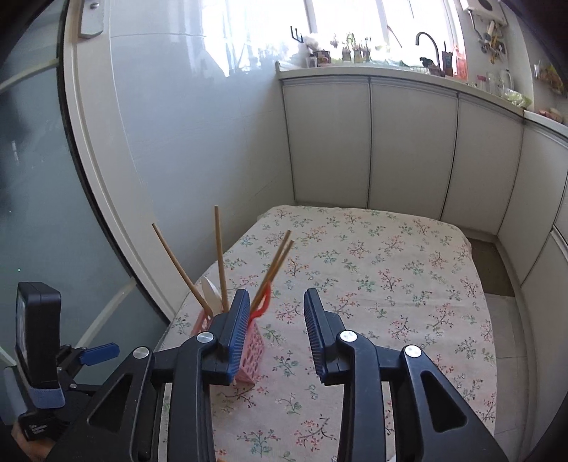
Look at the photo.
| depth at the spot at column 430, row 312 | 0.318 m |
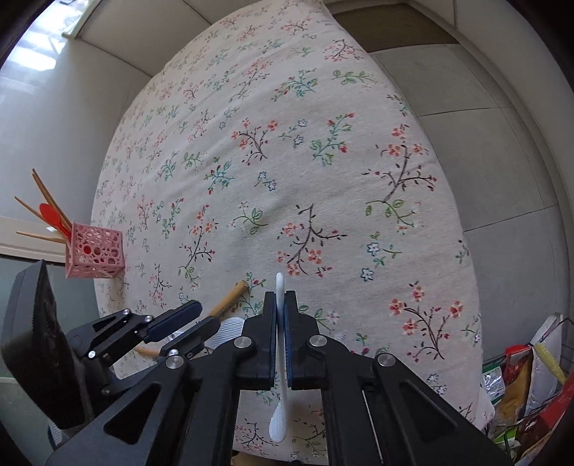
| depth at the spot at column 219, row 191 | 0.215 m |
